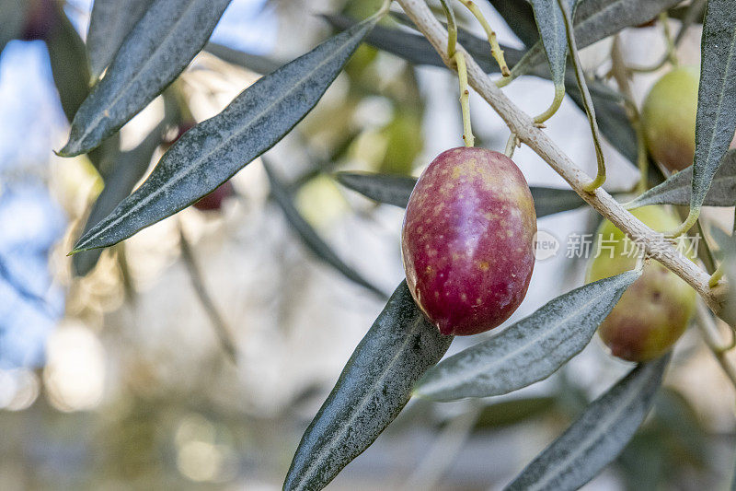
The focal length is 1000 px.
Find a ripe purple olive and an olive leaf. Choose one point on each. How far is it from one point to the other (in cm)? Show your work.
Ripe purple olive: at (469, 239), depth ~ 11.9 cm
Olive leaf: at (229, 138), depth ~ 13.1 cm
Offset across the image ~ 3.3 cm
Depth offset = 13.1 - 11.9 = 1.2 cm
Total distance = sqrt(offset across the image**2 + depth offset**2) = sqrt(3.3**2 + 1.2**2) = 3.5 cm
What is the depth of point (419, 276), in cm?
12.2
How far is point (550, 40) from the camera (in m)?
0.14
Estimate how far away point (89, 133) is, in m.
0.13
